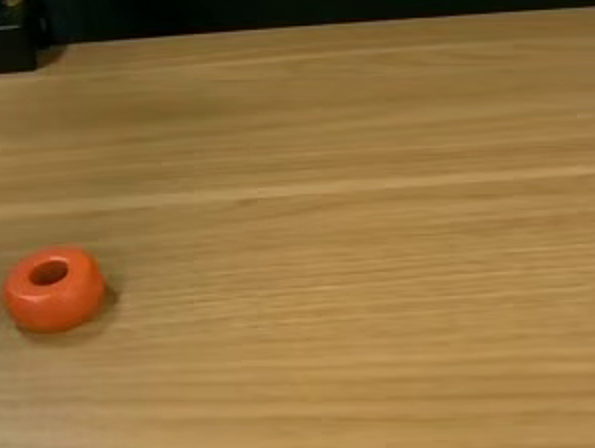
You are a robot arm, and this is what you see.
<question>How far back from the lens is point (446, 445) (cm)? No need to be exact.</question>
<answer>The depth is 28 cm.</answer>
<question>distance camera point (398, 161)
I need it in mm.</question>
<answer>435 mm or so.</answer>
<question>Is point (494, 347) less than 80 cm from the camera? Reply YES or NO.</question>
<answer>YES</answer>
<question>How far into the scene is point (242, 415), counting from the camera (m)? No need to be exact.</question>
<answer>0.29 m, roughly.</answer>
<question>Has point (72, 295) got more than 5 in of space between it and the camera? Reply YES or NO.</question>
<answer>YES</answer>
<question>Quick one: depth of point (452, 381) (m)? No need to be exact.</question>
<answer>It's about 0.30 m away.</answer>
